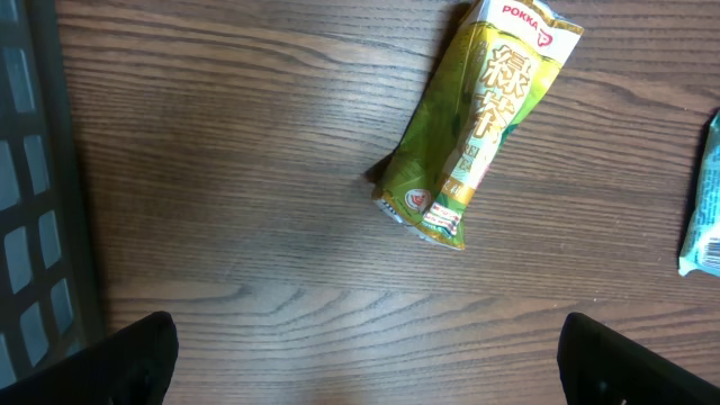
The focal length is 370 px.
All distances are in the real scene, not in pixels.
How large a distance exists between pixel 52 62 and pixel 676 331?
0.474m

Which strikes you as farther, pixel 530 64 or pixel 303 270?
pixel 303 270

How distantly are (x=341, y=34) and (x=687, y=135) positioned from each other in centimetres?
24.7

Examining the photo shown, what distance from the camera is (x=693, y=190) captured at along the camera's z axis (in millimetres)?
264

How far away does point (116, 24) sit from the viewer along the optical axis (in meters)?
0.197

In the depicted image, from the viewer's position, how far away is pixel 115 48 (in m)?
0.200

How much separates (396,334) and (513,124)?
0.173 m

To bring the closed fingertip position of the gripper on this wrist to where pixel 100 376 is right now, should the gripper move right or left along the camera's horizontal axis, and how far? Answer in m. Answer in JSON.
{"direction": "left", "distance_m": 0.049}

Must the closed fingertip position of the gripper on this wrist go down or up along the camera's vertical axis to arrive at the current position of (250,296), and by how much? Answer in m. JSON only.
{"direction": "down", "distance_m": 0.030}

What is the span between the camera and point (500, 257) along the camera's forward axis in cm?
26.3

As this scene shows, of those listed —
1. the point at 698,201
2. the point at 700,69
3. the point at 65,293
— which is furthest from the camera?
the point at 698,201

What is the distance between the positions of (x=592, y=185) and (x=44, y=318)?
0.329m

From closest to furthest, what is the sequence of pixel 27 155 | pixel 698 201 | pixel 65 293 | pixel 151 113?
pixel 27 155 < pixel 65 293 < pixel 151 113 < pixel 698 201

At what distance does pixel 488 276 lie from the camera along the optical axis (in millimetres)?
266

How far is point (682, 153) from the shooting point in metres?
0.254

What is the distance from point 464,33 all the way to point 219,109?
0.143 meters

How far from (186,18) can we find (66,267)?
0.148 m

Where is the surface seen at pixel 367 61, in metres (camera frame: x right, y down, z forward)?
(0.003, -0.084, 0.216)

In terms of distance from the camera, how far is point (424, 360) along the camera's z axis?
0.282 metres

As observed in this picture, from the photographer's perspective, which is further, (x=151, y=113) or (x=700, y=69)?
(x=700, y=69)

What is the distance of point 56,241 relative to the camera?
0.596ft

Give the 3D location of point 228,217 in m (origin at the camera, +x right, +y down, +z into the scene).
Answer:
(-0.085, 0.009, 0.234)

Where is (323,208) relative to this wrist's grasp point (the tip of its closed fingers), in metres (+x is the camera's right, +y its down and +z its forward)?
(-0.024, -0.031, 0.143)

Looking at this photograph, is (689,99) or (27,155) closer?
(27,155)

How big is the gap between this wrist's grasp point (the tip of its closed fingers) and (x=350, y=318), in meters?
0.177

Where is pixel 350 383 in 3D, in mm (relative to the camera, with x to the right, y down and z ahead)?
(-9, 138, 281)

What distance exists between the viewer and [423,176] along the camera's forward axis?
0.626 ft
